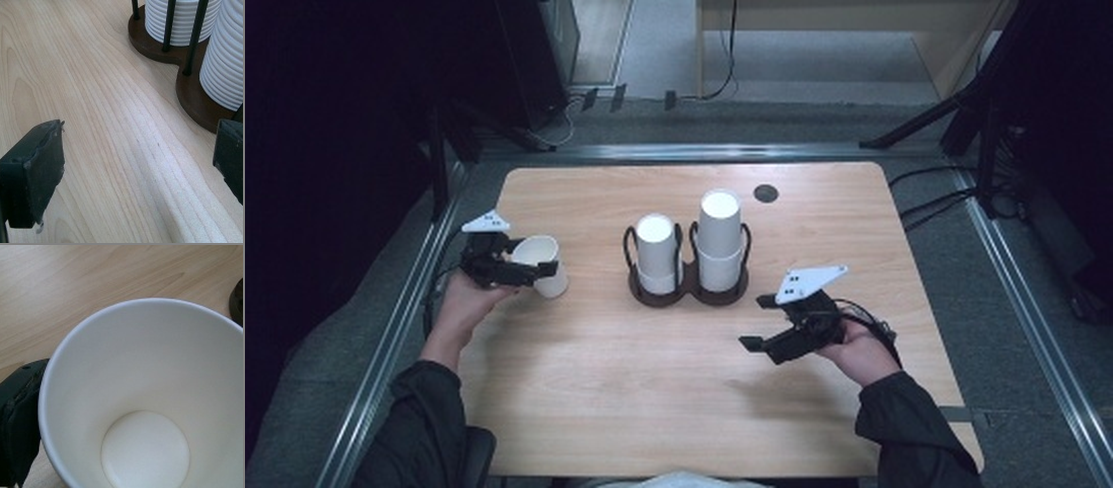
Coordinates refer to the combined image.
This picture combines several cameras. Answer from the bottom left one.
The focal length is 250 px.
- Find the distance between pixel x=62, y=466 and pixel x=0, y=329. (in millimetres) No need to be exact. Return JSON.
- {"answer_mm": 158}
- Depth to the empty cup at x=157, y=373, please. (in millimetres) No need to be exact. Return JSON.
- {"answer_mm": 110}
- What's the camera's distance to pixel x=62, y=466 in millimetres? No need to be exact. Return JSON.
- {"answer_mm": 63}
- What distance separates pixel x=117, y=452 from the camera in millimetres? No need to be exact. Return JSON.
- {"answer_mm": 121}
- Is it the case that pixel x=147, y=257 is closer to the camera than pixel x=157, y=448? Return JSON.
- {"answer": false}
